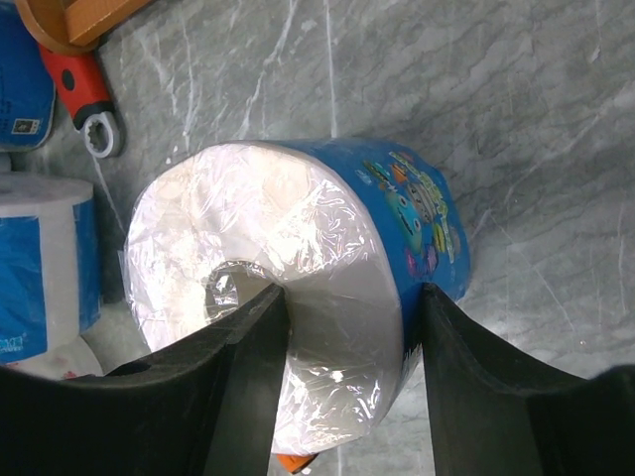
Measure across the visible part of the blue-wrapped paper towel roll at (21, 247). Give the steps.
Actual span ≈ 12.0 cm
Endpoints: (21, 174), (21, 359)
Apparent span = 359 - 174 = 185 px
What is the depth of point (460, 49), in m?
0.197
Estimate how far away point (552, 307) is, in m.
0.203
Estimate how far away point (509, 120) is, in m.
0.195
